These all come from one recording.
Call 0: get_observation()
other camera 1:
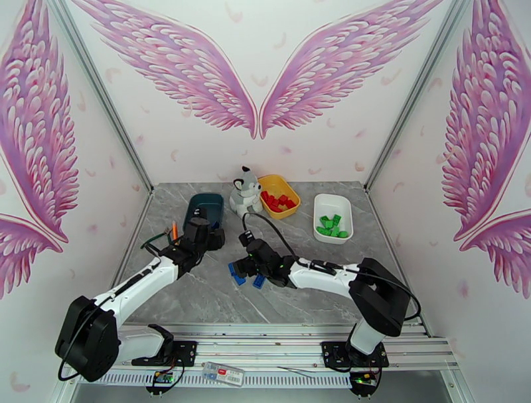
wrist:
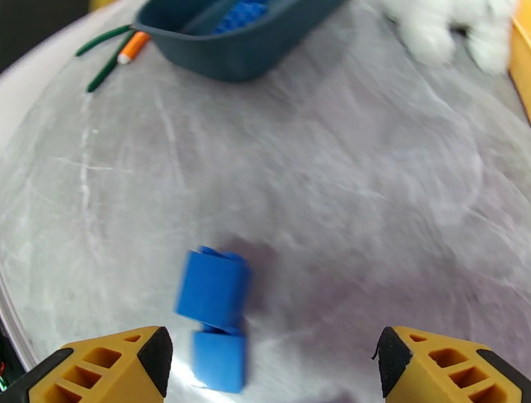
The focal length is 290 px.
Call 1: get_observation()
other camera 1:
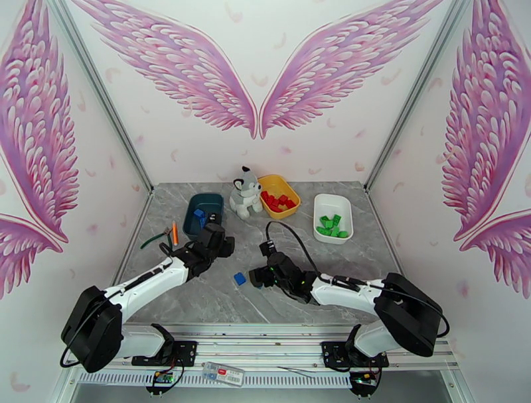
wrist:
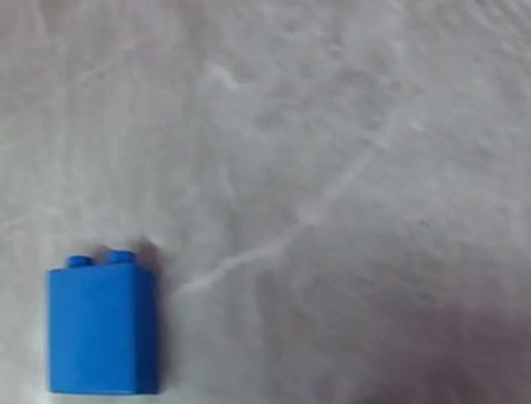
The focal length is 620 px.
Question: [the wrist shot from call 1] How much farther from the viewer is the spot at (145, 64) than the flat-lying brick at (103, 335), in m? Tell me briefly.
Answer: The spot at (145, 64) is 0.042 m farther back.

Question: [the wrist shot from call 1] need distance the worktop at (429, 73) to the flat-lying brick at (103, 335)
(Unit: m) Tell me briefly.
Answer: Roughly 0.123 m in a straight line.

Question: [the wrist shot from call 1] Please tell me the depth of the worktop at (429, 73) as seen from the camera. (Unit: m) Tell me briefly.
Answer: It's about 0.177 m away.

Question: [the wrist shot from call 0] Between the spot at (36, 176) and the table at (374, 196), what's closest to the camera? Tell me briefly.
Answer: The closer one is the table at (374, 196).

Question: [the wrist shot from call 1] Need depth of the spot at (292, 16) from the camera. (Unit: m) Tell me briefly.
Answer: It's roughly 0.198 m from the lens.

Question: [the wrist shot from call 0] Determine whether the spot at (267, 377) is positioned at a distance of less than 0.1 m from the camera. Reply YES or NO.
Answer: NO

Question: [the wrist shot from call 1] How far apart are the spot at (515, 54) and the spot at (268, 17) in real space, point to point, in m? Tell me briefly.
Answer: ~0.082 m

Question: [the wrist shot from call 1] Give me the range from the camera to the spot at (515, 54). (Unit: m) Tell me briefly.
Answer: Around 0.170 m.

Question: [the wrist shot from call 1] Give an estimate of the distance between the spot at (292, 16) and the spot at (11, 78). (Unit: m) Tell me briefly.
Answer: That's roughly 0.120 m.

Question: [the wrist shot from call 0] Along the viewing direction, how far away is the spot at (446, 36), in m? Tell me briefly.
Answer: 0.185 m, roughly.

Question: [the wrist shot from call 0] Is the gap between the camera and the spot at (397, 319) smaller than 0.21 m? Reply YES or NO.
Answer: YES

